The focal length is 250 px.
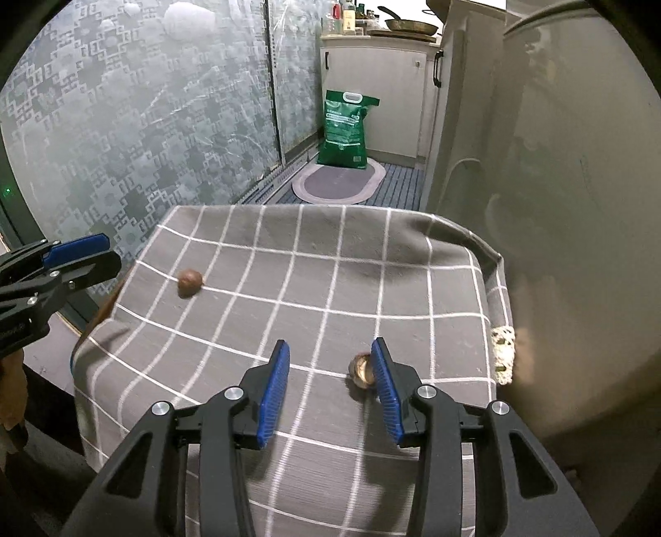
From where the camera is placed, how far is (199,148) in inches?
22.79

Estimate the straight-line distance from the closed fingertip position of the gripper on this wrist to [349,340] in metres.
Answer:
0.018

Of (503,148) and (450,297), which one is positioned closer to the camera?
(450,297)

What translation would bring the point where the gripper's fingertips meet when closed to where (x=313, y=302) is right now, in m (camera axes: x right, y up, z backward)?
(-0.012, 0.021, -0.034)

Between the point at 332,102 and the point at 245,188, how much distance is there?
0.697 meters

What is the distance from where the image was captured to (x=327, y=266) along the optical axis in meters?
0.179

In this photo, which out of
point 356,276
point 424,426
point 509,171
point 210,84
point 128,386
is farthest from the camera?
point 210,84

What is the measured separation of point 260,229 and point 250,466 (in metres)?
0.162

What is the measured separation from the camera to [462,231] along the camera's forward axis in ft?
0.548

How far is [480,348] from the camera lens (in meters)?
0.119

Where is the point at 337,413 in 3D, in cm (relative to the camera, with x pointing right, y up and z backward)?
(0.4, -6.6, -11.2)

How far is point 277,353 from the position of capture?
4.12 inches

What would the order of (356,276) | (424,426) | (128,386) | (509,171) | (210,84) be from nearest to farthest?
(424,426) < (128,386) < (356,276) < (509,171) < (210,84)

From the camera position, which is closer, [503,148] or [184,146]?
[503,148]

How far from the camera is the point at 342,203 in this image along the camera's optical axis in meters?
1.030

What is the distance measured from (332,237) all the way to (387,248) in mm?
40

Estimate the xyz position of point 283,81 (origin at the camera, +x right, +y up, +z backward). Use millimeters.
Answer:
(-202, 858, -845)

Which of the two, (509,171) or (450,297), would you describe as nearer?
(450,297)

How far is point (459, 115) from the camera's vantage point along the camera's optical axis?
1.066ft

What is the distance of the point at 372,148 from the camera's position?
1.274m

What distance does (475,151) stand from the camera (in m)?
0.346

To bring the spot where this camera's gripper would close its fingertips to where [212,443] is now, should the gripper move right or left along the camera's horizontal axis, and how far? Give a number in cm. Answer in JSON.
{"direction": "left", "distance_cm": 3.2}

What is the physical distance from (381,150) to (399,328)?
136.4 centimetres

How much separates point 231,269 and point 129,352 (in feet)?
0.330

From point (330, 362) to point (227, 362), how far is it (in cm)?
6.0

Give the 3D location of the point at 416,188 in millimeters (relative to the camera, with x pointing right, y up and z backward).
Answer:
(419, 435, -1123)

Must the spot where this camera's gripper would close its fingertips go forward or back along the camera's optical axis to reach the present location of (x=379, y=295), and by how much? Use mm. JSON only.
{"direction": "forward", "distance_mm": 34}
